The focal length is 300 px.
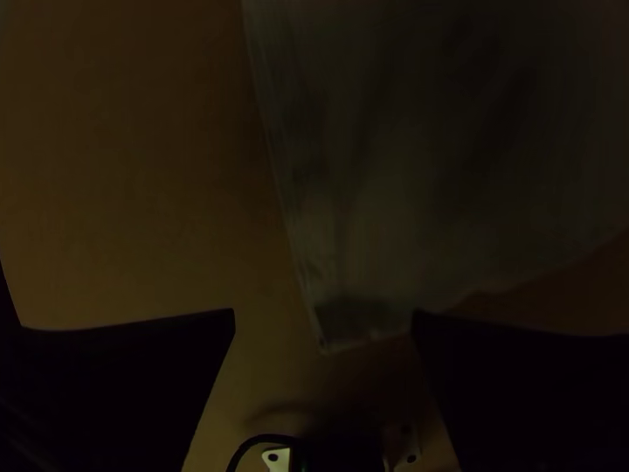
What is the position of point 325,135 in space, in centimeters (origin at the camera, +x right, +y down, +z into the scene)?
(0.6, -5.3, 15.5)

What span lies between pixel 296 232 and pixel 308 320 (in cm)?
5.0

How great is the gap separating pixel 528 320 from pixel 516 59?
18.3cm

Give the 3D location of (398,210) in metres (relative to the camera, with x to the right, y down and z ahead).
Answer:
(0.045, -0.014, 0.159)

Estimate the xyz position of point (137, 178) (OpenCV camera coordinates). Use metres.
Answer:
(-0.106, -0.035, 0.157)

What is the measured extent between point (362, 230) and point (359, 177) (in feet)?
0.094

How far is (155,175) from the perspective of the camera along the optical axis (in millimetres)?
157

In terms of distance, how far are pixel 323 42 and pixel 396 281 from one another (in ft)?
0.471

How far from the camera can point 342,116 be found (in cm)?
15.3

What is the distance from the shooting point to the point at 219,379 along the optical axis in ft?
0.562

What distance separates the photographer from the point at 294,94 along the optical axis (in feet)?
0.498

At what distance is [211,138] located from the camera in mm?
155

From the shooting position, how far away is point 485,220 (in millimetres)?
159

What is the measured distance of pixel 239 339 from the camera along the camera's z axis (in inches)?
6.62

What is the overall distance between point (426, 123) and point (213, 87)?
0.122 metres

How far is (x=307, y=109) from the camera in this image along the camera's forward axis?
153mm

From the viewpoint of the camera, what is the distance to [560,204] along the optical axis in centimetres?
15.7

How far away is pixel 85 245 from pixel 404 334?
216mm
